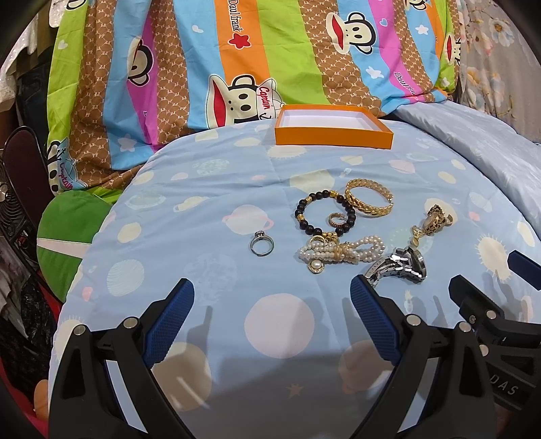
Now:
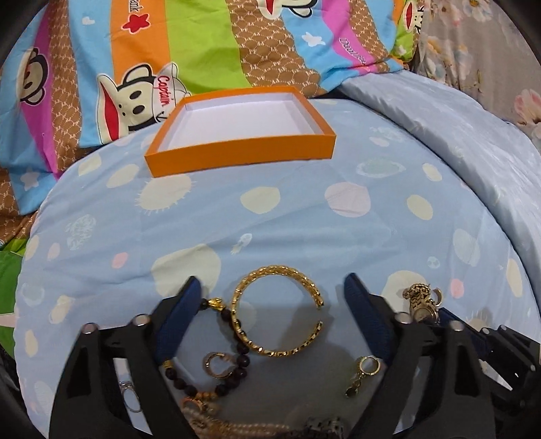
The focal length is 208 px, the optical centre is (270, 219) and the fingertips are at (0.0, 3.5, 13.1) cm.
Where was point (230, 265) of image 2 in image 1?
[340, 180]
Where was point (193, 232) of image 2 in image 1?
[314, 167]
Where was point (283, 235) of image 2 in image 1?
[367, 172]
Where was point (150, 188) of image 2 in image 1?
[274, 149]
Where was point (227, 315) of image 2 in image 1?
[340, 198]
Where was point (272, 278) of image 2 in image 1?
[362, 188]
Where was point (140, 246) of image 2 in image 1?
[275, 172]
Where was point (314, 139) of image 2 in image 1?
[381, 134]
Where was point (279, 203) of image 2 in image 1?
[362, 162]
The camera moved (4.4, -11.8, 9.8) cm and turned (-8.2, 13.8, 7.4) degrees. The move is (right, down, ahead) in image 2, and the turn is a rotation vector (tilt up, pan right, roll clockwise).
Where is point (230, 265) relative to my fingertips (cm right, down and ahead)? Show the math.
Match in image 1: (340, 180)
Lens distortion: small
Corrected for the turn = (340, 180) rotated by (8.2, -13.8, -7.4) degrees = (282, 145)
Shift in y = 145 − 265 = -120 px
Pixels from centre = 145 − 219 = -74 px
Depth = (focal length × move down − pixels from centre × move ahead) ÷ shift = (208 × (-11.8) − (-74) × 9.8) ÷ (-120) = (-2454.4 − (-725.2)) ÷ (-120) = -1729.2 ÷ (-120) = 14.4 cm
Right of the camera = (x − centre x) × depth ÷ focal length = (230 − 270) × 14.4 ÷ 208 = -2.8 cm
Down from the camera = (y − centre y) × depth ÷ focal length = (265 − 219) × 14.4 ÷ 208 = 3.2 cm
Offset = (right, down, depth) − fingertips = (-2.8, 3.2, 14.4) − (0.0, 3.5, 13.1) = (-2.8, -0.3, 1.3) cm
Is that point where the fingertips would close? maybe
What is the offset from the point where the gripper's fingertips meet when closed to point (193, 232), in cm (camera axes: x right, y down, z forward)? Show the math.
Match in image 1: (314, 167)
Lens distortion: small
Corrected for the turn = (314, 167) rotated by (8.2, -13.8, -7.4) degrees = (255, 133)
Shift in y = 133 − 232 = -99 px
Pixels from centre = 133 − 219 = -86 px
Depth = (focal length × move down − pixels from centre × move ahead) ÷ shift = (208 × (-11.8) − (-86) × 9.8) ÷ (-99) = (-2454.4 − (-842.8)) ÷ (-99) = -1611.6 ÷ (-99) = 16.3 cm
Right of the camera ≈ -6.4 cm
Down from the camera ≈ 1.1 cm
Offset = (right, down, depth) − fingertips = (-6.4, 1.1, 16.3) − (0.0, 3.5, 13.1) = (-6.4, -2.4, 3.2) cm
Is that point where the fingertips would close? no
